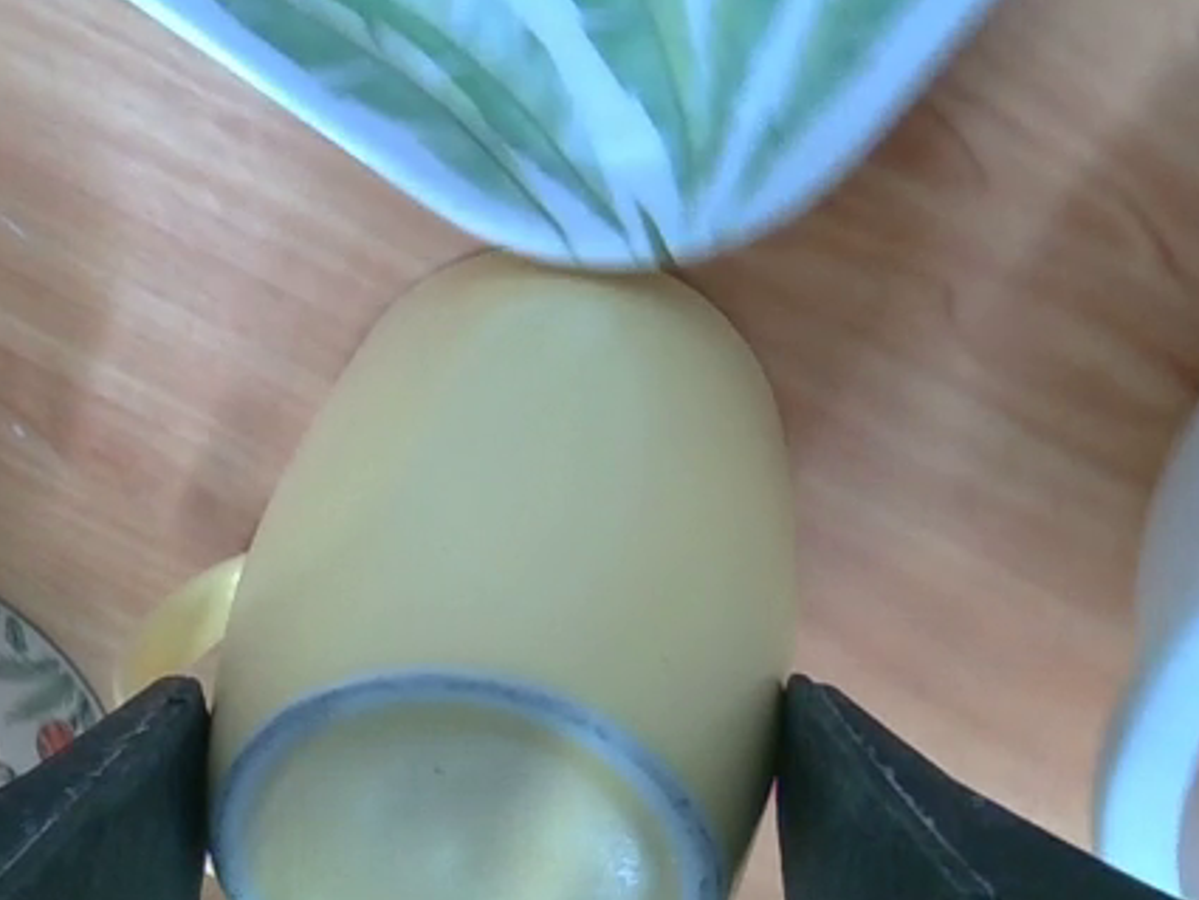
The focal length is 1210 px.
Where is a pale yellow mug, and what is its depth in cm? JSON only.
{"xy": [497, 616], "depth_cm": 12.2}
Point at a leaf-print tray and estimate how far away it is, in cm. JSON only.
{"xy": [613, 66], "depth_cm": 18.0}
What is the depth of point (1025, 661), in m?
0.223
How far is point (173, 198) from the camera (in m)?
0.207
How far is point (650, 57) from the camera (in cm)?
17.8
